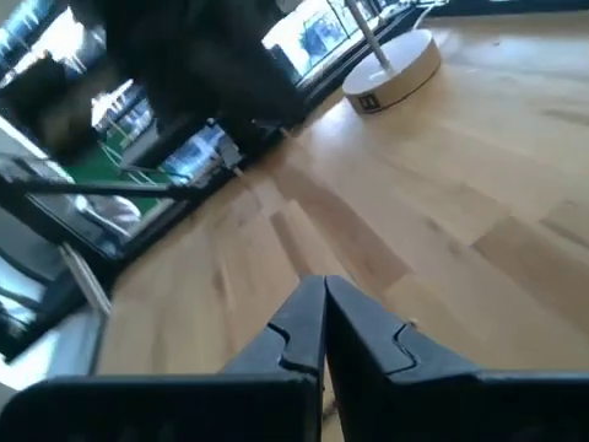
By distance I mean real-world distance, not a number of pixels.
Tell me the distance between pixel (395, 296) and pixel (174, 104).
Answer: approx. 21.2 cm
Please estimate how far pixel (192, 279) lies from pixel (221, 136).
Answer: approx. 33.1 cm
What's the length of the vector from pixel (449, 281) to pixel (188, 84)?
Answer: approx. 22.1 cm
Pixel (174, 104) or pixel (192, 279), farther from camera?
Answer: pixel (192, 279)
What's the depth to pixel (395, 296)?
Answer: approx. 31.2 cm
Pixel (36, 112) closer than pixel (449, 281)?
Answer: yes
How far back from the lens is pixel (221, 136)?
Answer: approx. 77.0 cm
